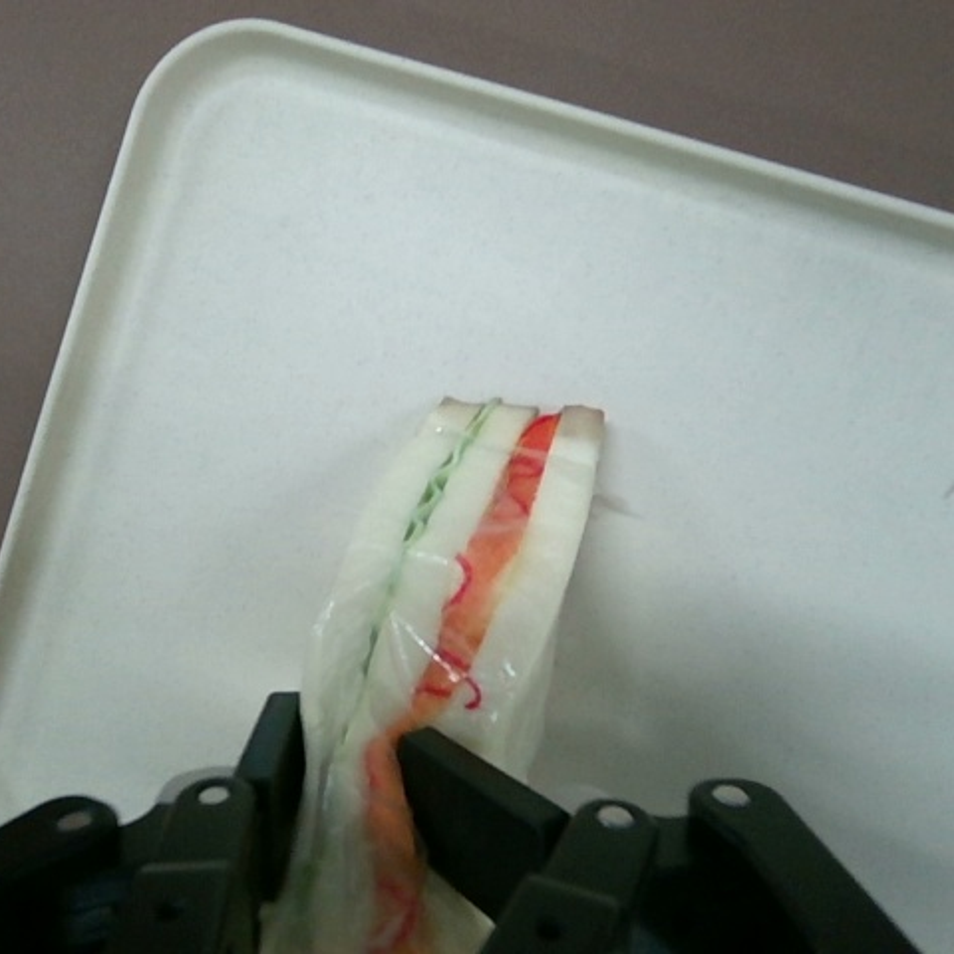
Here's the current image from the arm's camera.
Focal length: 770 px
Given the wrist camera frame, should the end effector be moved up or down to point directly at the cream tray at pixel (817, 396)?
Answer: Up in the wrist-cam view.
Looking at the gripper, is the cream tray at pixel (817, 396) off to its left or its right?
Answer: Right, judging by the image.
Measured only along the gripper's pointing direction, how far away from the fingertips is the cream tray at pixel (817, 396)?
Answer: That'd be 48mm.
